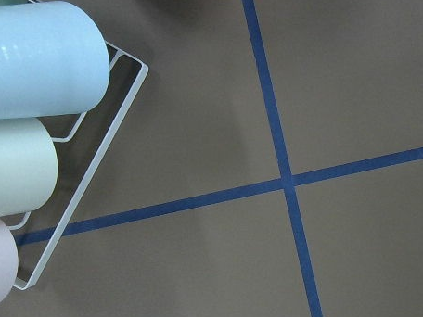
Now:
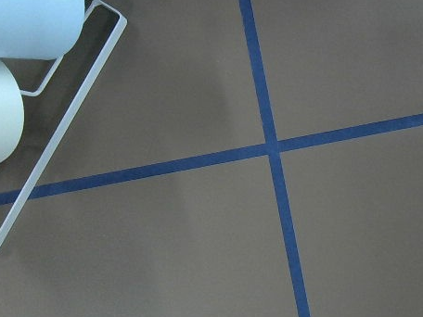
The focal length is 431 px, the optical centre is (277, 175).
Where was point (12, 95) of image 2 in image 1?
[46, 149]
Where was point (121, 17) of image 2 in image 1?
[143, 65]
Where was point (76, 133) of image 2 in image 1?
[104, 174]
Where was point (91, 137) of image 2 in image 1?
[118, 177]
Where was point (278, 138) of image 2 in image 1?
[293, 173]
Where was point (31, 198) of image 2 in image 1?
[64, 235]
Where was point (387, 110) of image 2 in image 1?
[397, 143]
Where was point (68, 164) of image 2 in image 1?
[97, 203]
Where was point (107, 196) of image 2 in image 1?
[133, 231]
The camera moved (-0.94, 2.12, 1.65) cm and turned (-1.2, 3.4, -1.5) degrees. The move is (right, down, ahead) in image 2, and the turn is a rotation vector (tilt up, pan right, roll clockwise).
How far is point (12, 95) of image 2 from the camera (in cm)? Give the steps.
In image 1: (46, 149)
Lens distortion: small
Corrected for the turn = (46, 149) rotated by (1.2, -3.4, 1.5) degrees = (12, 132)
Disparity in y = 132 - 95 = 37 px
Pixels from centre = 132 - 175 = -43 px
Depth = (focal length * move down - pixels from centre * move ahead) / disparity = (431 * 2.12 - (-43) * 1.65) / 37 = (913.72 - (-70.95)) / 37 = 984.67 / 37 = 26.6 cm
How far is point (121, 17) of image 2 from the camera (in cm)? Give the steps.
In image 1: (143, 65)
Lens distortion: small
Corrected for the turn = (143, 65) rotated by (1.2, -3.4, 1.5) degrees = (117, 49)
Disparity in y = 49 - 17 = 32 px
Pixels from centre = 49 - 175 = -126 px
Depth = (focal length * move down - pixels from centre * move ahead) / disparity = (431 * 2.12 - (-126) * 1.65) / 32 = (913.72 - (-207.9)) / 32 = 1121.62 / 32 = 35.1 cm
